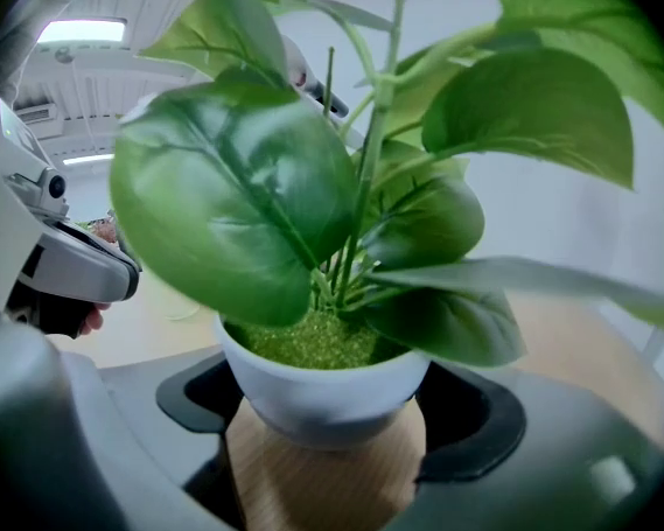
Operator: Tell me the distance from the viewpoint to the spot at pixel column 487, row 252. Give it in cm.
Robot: Roughly 39.6 cm.
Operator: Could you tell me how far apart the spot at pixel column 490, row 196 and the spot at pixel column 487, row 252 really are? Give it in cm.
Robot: Roughly 15.3 cm.
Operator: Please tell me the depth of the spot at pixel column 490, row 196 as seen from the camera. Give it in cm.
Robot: Roughly 36.0 cm.
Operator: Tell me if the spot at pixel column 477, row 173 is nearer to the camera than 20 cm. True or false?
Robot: False.
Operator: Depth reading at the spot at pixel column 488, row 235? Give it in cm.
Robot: Roughly 38.6 cm.
